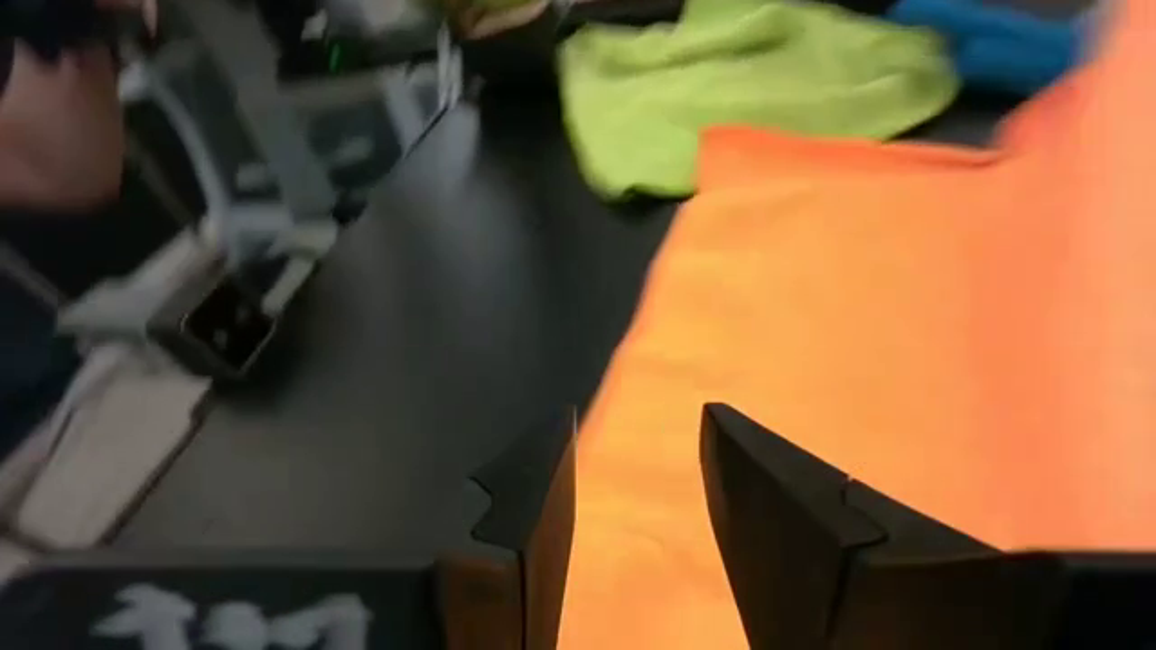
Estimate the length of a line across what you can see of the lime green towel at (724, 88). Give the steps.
True span ≈ 24.6 cm
Endpoints: (566, 127), (938, 36)
Span in pixels = √((938 - 566)² + (127 - 36)²) = 383 px
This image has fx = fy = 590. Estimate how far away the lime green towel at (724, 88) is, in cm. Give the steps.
Depth = focal length × true span / span in pixels = 590 × 24.6 / 383 = 37.9 cm
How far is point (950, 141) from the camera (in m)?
0.327
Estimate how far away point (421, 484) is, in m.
0.241
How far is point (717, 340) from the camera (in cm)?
25.7
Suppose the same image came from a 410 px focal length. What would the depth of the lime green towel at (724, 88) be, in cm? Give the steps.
Depth = focal length × true span / span in pixels = 410 × 24.6 / 383 = 26.3 cm
